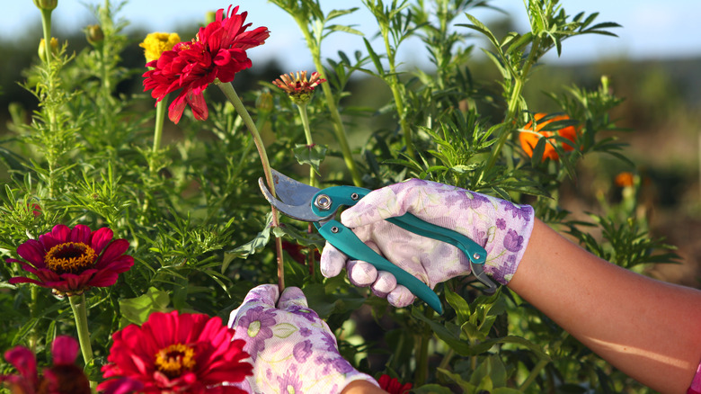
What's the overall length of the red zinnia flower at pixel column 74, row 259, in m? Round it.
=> 0.09 metres
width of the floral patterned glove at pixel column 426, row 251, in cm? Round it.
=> 8 centimetres
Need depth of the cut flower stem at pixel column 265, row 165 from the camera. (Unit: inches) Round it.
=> 23 inches
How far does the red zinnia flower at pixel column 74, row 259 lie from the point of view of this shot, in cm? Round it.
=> 52 centimetres
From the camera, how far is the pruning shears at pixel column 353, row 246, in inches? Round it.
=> 24 inches
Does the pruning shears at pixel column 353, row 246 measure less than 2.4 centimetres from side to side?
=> no
